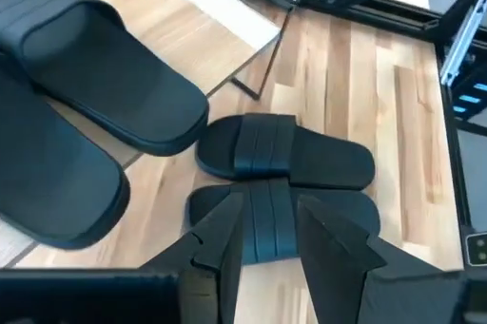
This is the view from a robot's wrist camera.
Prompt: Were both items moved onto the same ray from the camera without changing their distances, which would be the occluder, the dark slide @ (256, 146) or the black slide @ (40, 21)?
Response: the black slide

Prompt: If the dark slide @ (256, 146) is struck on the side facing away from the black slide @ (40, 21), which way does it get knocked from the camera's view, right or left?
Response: left

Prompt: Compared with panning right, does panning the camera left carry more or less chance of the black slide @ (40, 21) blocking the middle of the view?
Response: more

